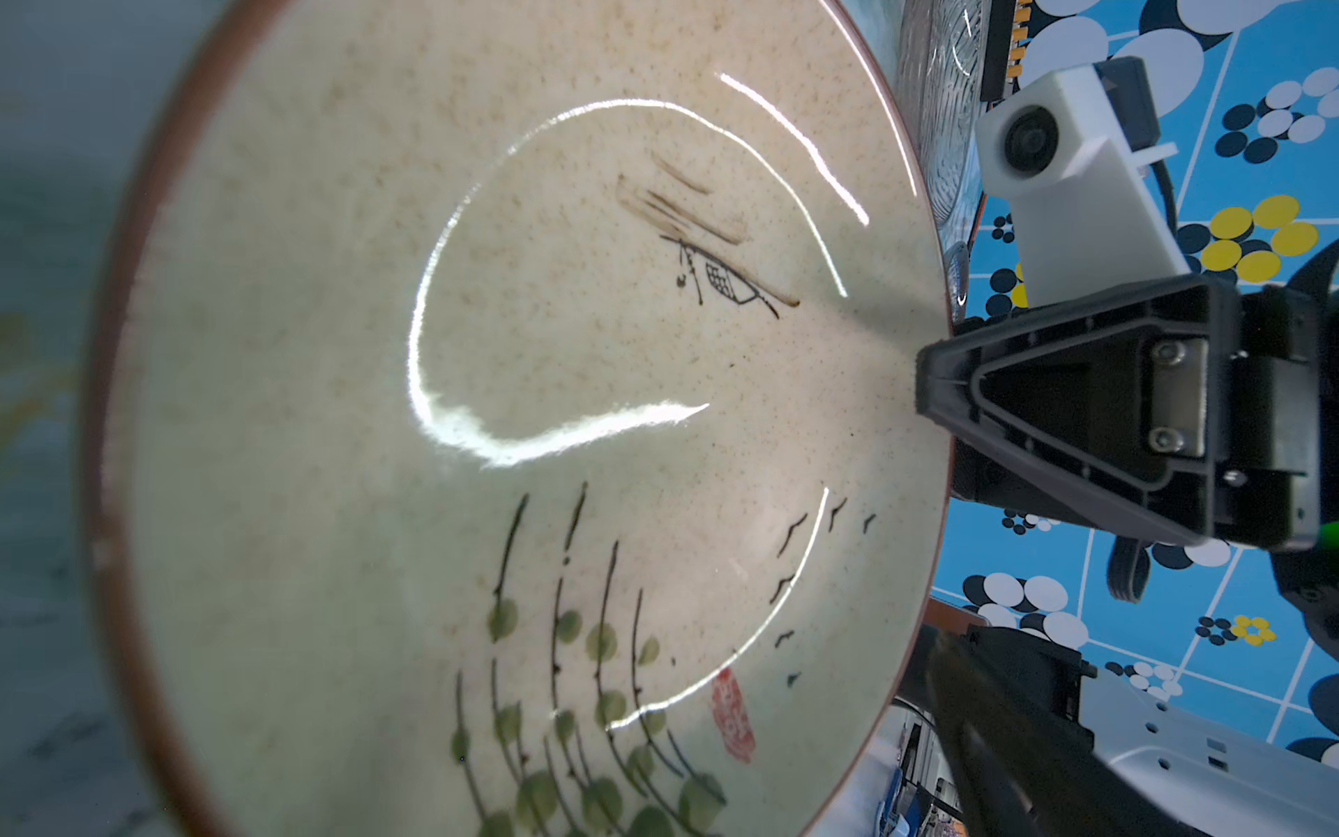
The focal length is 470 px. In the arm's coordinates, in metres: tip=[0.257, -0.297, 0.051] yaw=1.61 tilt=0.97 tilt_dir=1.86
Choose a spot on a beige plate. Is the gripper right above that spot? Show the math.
Beige plate: pixel (518, 466)
Where the gripper would land: (593, 600)
Error right in the picture ≈ -0.013 m
Error up in the picture ≈ 0.036 m
Picture right, in the arm's axes = (cos(yaw), sin(yaw)) = (cos(1.61), sin(1.61)) = (-0.039, 0.999)
Picture up, in the arm's axes = (-sin(yaw), cos(yaw)) = (-0.999, -0.039)
Move = error right * picture right + error up * picture up = -0.013 * (-0.039, 0.999) + 0.036 * (-0.999, -0.039) = (-0.035, -0.014) m
New position = tip + move = (0.257, -0.297) + (-0.035, -0.014) = (0.222, -0.311) m
Length of the move = sqrt((-0.035)^2 + (-0.014)^2) = 0.038 m
Lined up (within 0.02 m)? 0.038 >= 0.02, so no
